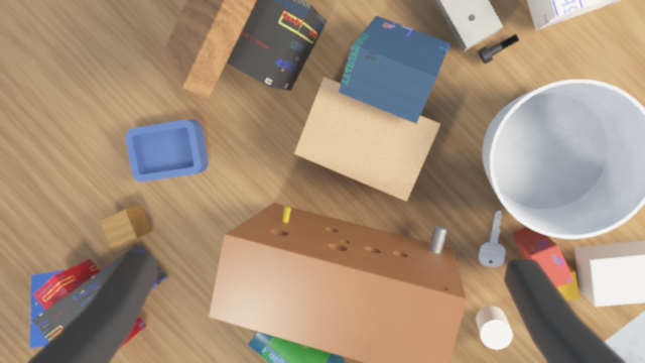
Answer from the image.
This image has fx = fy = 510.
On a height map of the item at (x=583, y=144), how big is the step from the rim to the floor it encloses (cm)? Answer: about 9 centimetres
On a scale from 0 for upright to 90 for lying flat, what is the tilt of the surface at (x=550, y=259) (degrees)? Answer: about 90 degrees
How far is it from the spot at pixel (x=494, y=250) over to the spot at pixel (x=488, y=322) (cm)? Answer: about 7 centimetres
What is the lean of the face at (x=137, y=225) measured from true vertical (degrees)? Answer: about 1 degree
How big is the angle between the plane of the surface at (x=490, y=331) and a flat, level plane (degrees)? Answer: about 0 degrees
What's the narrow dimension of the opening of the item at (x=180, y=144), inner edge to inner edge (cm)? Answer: about 4 centimetres
